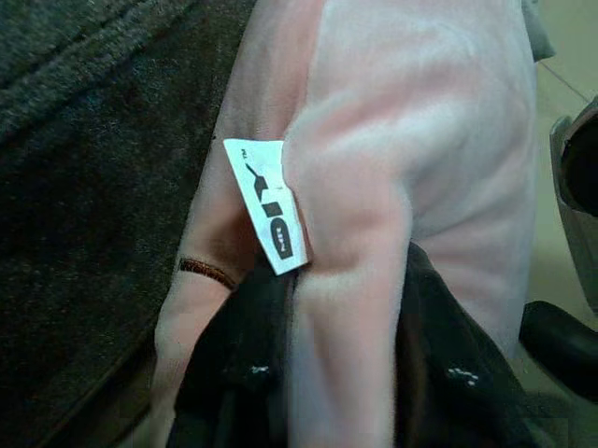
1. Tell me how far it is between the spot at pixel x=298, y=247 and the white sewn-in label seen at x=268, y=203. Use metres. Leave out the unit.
0.012
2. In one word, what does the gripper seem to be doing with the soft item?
Grasping
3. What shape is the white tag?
It is a narrow, roughly rectangular strip.
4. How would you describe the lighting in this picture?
Dim and uneven
